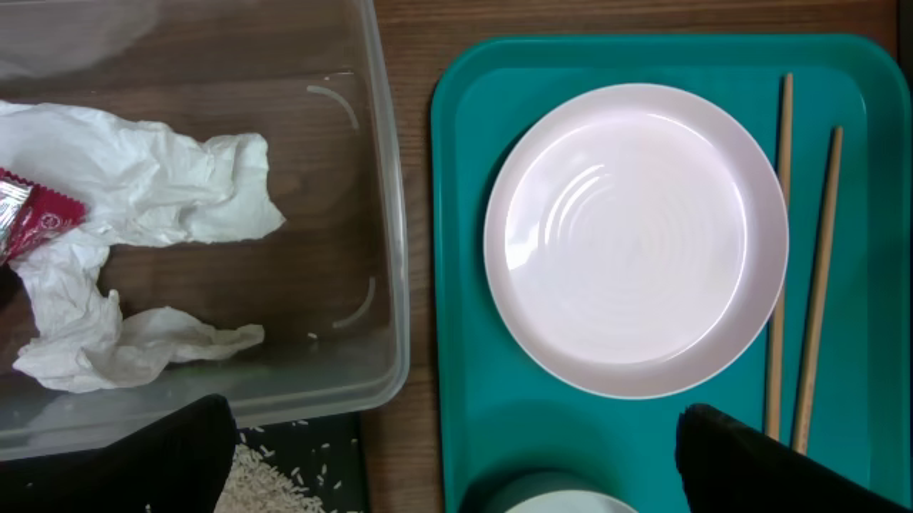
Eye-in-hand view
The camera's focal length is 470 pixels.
| farthest of the red wrapper and the plate | the plate |
| the plate est. width | 190 mm |
